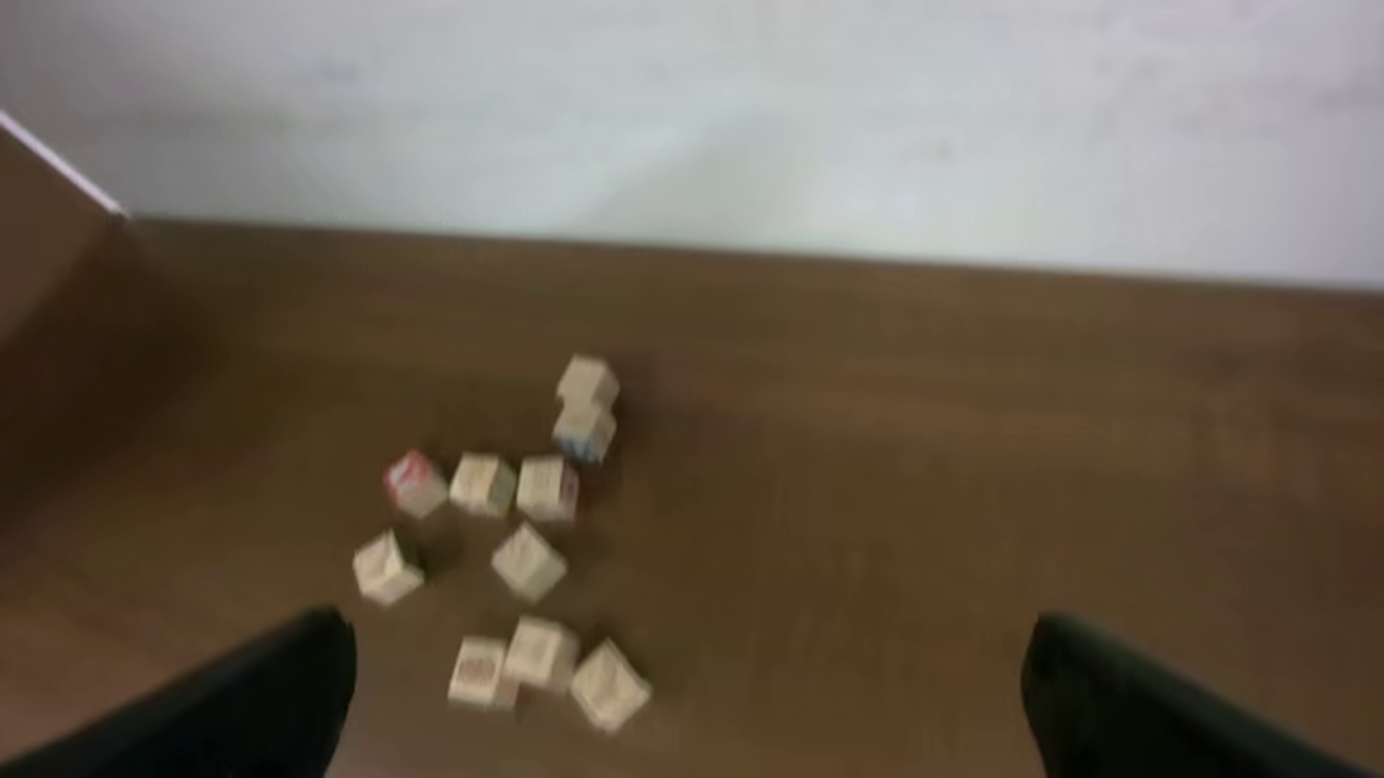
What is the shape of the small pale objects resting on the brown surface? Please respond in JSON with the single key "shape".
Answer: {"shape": "cube"}
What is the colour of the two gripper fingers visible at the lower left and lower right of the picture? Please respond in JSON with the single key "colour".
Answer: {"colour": "black"}
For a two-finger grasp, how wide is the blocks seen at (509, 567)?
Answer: 4.3 centimetres
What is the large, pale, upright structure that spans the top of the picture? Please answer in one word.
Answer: Wall
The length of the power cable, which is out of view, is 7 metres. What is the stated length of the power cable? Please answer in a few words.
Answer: 7 metres
